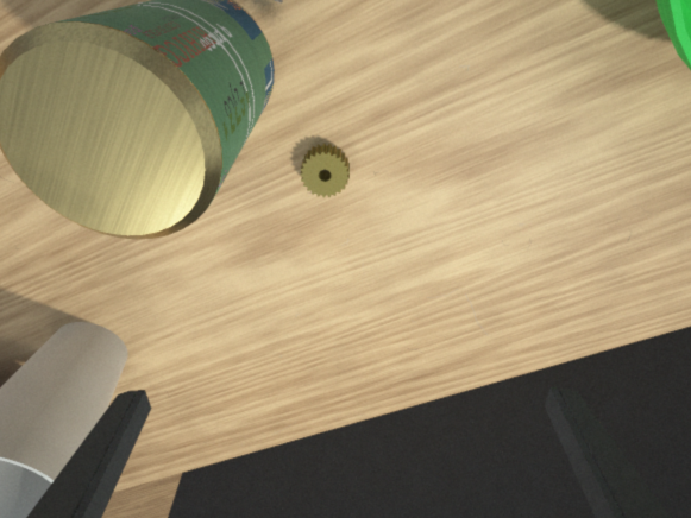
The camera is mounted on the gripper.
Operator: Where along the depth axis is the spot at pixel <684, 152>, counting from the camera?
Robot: 25.4 centimeters.
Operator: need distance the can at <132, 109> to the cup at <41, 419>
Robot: 22.6 centimeters.
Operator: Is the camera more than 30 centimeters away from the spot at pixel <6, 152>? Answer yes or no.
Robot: No.
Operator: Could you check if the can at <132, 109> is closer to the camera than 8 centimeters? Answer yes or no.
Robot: No.
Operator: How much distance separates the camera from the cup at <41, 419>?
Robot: 26.1 centimeters.
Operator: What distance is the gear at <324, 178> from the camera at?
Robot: 25.5 centimeters.
